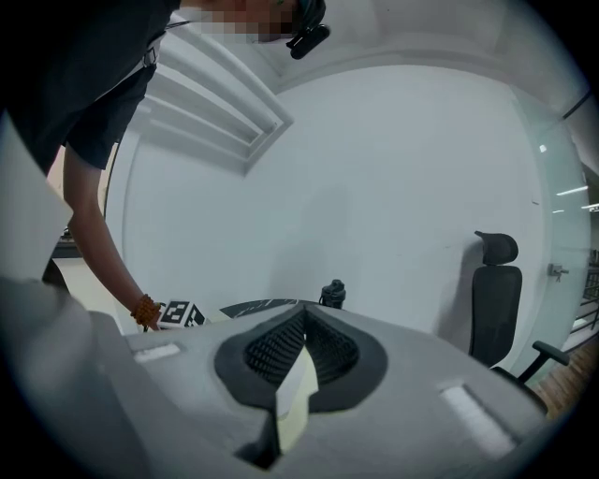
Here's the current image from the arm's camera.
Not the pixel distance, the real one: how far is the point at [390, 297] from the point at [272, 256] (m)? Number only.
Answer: 0.863
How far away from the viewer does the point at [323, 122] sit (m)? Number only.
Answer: 0.891
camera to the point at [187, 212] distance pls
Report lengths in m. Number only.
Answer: 0.877
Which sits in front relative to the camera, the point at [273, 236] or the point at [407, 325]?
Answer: point at [407, 325]
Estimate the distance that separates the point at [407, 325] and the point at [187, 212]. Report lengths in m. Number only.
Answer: 1.644
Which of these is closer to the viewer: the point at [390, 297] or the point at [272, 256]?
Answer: point at [390, 297]
